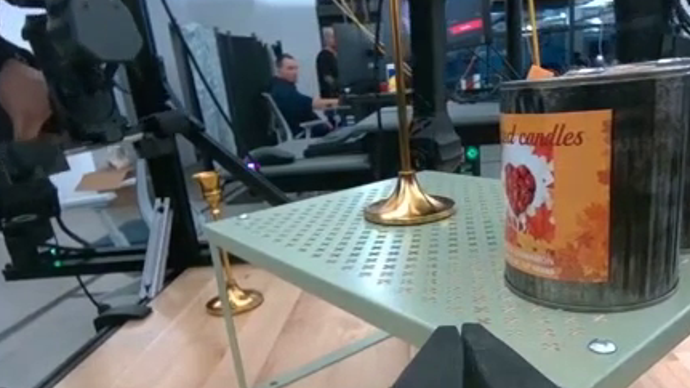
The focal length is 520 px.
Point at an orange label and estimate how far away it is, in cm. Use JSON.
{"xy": [554, 143], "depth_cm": 19.2}
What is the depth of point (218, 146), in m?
0.729
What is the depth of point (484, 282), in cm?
24.3
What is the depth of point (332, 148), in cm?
127.2
